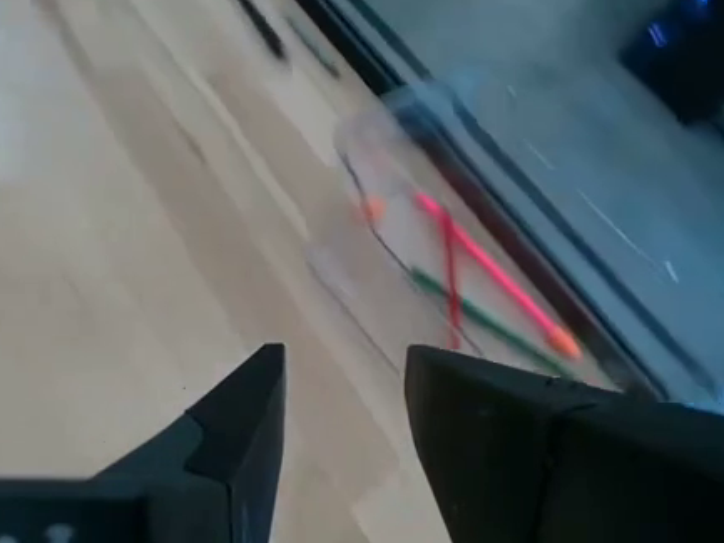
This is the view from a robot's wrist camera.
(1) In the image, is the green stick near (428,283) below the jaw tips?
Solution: No.
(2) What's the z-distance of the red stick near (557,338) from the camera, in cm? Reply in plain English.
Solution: 41.7 cm from the camera.
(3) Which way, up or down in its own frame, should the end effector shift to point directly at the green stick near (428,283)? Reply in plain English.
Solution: It's down.
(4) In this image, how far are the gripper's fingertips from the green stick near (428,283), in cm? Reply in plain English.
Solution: Estimated at 31.8 cm.
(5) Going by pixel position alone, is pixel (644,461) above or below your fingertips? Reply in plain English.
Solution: Pixel (644,461) appears below the fingertips in the photo.
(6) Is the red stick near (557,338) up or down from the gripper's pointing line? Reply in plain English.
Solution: The gripper should go down.
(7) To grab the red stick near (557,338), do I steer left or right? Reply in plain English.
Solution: Right.
